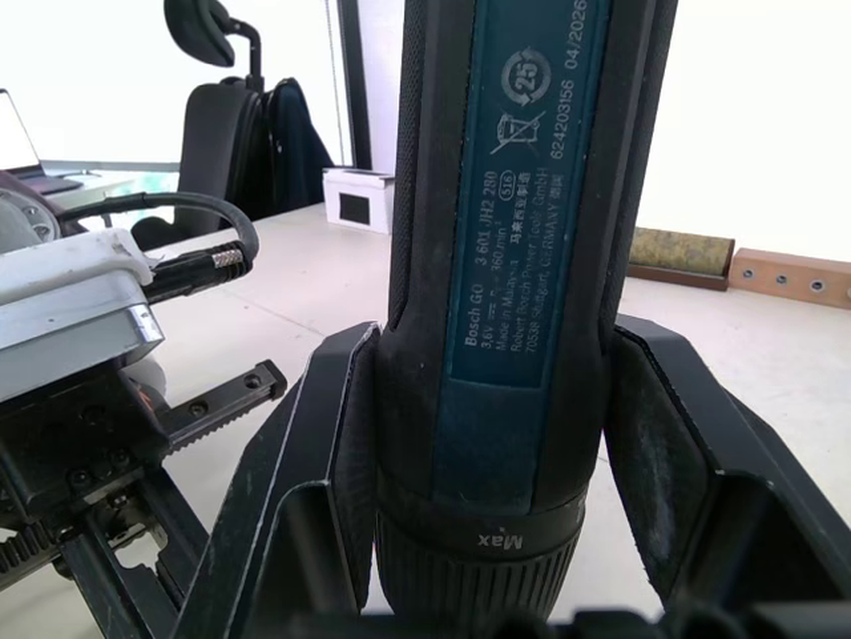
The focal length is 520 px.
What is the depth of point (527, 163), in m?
0.07
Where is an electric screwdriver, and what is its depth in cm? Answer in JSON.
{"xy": [529, 96], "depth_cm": 6.3}
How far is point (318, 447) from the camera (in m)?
0.06
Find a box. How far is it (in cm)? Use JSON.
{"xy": [359, 196], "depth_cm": 72.0}
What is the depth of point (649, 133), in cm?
6.8
